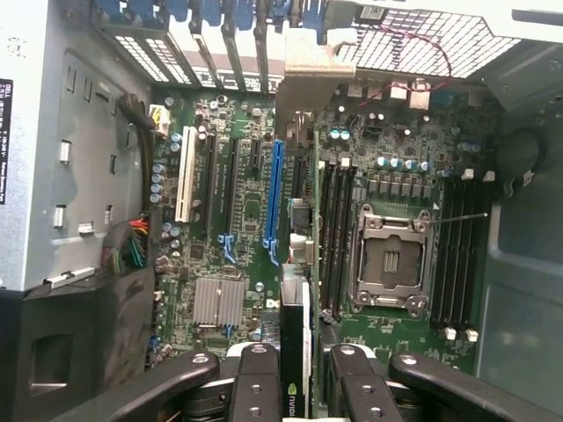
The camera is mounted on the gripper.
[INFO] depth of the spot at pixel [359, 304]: 325 mm
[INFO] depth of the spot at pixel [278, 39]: 219 mm
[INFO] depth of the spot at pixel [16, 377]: 178 mm
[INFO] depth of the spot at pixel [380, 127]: 316 mm
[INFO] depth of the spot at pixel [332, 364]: 101 mm
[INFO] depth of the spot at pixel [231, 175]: 322 mm
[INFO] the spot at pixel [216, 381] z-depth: 95 mm
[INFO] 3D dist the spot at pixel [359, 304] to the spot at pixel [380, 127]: 165 mm
